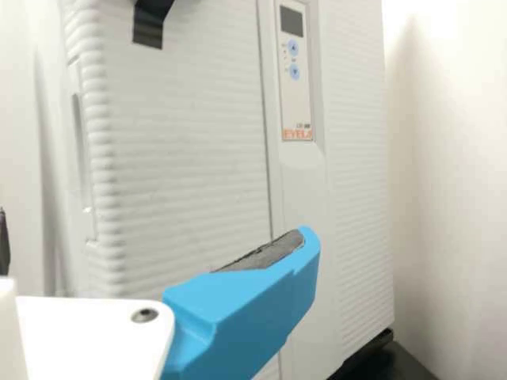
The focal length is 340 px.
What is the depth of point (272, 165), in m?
0.21
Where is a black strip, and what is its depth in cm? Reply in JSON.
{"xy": [150, 12], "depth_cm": 16.1}
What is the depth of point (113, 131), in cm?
15.2
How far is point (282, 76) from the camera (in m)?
0.21
